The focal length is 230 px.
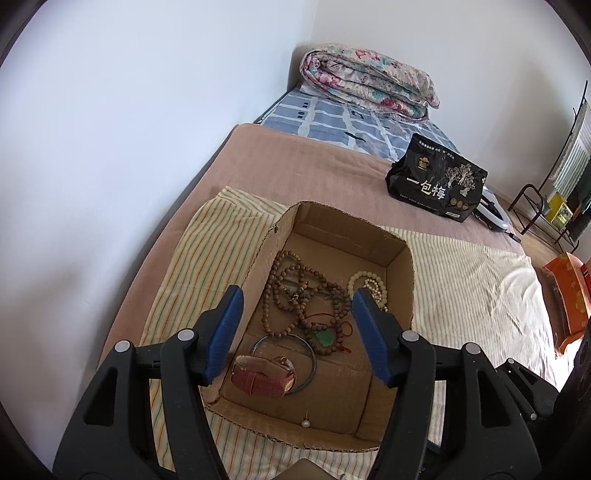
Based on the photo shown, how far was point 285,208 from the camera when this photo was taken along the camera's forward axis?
36.9 cm

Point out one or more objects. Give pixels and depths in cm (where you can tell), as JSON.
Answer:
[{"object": "cream bead bracelet", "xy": [369, 286]}, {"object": "orange box", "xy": [569, 291]}, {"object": "folded floral quilt", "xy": [369, 85], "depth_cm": 91.4}, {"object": "small pearl earring", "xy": [305, 423], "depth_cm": 16.9}, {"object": "open cardboard box", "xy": [404, 280], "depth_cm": 25.9}, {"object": "dark bangle", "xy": [312, 354]}]

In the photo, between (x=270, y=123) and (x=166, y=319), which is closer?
(x=166, y=319)

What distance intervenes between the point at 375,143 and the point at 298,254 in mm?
559

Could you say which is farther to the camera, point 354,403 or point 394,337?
point 354,403

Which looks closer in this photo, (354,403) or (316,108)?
(354,403)

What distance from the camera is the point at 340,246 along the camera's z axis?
1.061 ft

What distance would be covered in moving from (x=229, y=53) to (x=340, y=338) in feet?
1.719

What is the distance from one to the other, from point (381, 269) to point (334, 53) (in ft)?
3.287

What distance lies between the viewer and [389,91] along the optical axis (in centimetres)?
91.1

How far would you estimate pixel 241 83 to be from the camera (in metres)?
0.456

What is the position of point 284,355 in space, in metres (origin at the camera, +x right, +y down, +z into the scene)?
(-0.013, 0.131, 0.219)

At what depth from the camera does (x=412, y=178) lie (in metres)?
0.427

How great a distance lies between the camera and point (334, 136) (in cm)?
65.0

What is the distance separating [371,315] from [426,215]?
1.481ft

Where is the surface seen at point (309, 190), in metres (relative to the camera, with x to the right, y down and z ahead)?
(0.024, -0.079, 0.421)

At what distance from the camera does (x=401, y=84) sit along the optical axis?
33.58 inches

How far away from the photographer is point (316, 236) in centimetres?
32.4
